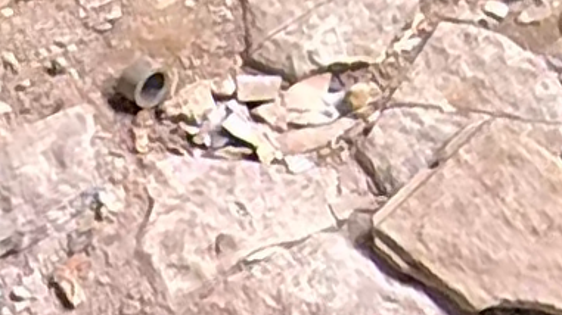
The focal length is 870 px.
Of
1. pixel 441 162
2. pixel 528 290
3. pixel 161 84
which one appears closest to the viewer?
pixel 528 290

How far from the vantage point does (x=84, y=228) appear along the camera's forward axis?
75.9cm

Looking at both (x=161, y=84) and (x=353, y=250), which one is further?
(x=161, y=84)

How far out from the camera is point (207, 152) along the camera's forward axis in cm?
82.0

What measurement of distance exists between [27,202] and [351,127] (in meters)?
0.303

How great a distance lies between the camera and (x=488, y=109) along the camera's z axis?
2.747ft

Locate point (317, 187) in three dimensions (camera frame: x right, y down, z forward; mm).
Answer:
(34, 27, 796)

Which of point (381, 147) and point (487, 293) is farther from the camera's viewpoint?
point (381, 147)

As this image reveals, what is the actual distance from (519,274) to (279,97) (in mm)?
295

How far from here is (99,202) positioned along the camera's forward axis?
0.772 metres

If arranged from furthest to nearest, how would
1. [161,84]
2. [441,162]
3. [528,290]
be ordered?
[161,84] → [441,162] → [528,290]

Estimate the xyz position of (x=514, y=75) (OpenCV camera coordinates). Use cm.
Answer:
(23.2, -8.2, 85.6)

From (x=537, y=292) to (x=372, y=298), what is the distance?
0.134 m

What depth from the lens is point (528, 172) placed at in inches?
30.14

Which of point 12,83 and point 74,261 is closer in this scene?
point 74,261

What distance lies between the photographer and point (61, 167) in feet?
2.477

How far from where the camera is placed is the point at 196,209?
0.764m

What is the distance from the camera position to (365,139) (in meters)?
0.834

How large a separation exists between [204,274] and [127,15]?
324 millimetres

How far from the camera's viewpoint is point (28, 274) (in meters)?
0.736

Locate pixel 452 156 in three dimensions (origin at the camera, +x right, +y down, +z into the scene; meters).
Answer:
(0.154, -0.001, 0.777)

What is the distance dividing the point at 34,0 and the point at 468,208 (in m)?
0.499

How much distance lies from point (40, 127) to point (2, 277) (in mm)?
137
